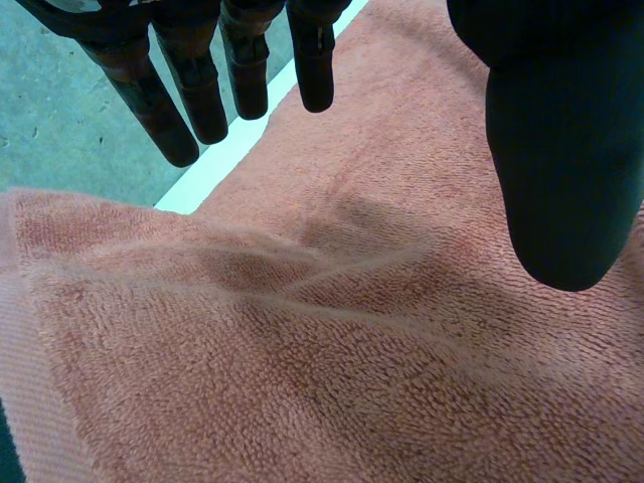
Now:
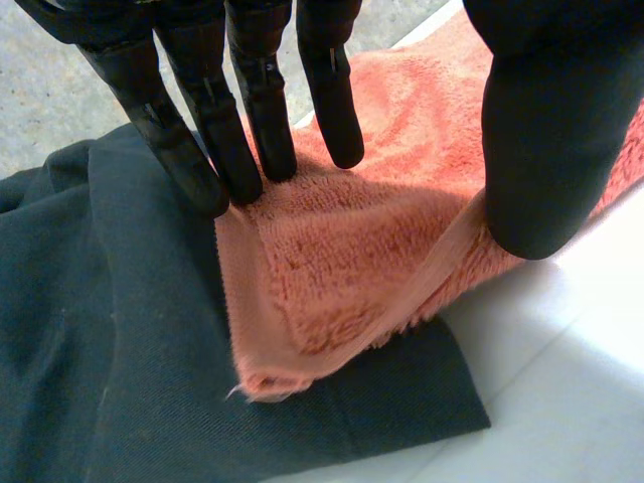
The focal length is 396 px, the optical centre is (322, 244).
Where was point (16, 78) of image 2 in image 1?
out of view
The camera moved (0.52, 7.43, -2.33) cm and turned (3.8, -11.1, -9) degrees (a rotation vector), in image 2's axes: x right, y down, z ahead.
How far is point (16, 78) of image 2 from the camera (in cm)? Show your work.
Same point in image 1: out of view, so can't triangulate
Depth by eye ≈ 47.8 cm
